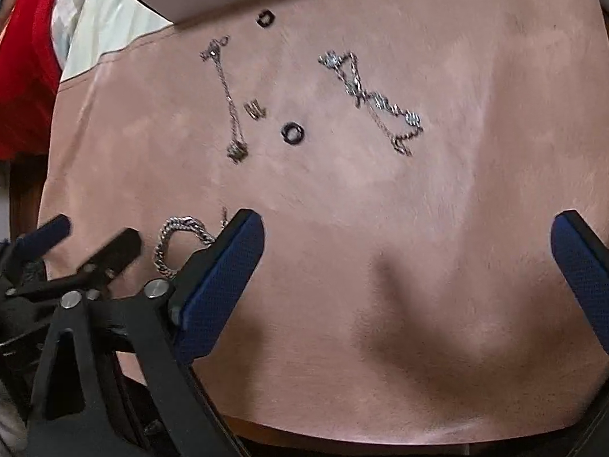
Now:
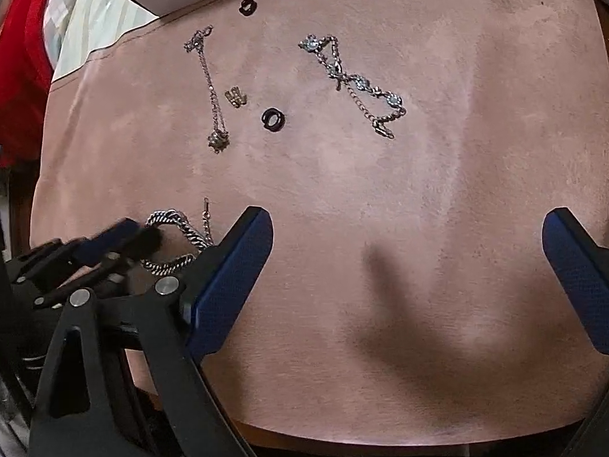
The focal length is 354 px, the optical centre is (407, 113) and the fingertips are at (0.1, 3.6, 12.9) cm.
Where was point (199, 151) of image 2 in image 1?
[217, 160]
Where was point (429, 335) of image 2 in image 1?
[437, 340]
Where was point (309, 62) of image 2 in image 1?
[328, 78]
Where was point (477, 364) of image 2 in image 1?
[478, 366]
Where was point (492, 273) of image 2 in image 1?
[499, 283]
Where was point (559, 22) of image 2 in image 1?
[570, 46]
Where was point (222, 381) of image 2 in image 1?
[233, 383]
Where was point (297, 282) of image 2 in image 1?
[313, 290]
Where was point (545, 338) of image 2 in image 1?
[545, 342]
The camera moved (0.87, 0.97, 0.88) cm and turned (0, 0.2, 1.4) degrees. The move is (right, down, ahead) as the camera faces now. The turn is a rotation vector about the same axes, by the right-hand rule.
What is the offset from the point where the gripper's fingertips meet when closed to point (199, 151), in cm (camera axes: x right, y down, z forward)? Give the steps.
Match in image 1: (217, 160)
Lens distortion: too large to triangulate
Depth ≈ 20.1 cm
Right of the camera ≈ -13.5 cm
Down from the camera ≈ 2.5 cm
From the fingertips = (right, down, depth) - fingertips = (-13.5, 2.5, 20.1) - (0.1, 3.6, 12.9) = (-13.6, -1.1, 7.2) cm
Between the fingers? no
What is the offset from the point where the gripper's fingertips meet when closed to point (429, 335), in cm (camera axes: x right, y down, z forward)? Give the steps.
Match in image 1: (437, 340)
Lens distortion: too large to triangulate
Depth ≈ 14.7 cm
Right of the camera ≈ 1.1 cm
Down from the camera ≈ 10.8 cm
From the fingertips = (right, down, depth) - fingertips = (1.1, 10.8, 14.7) - (0.1, 3.6, 12.9) = (1.0, 7.2, 1.8) cm
Between the fingers? no
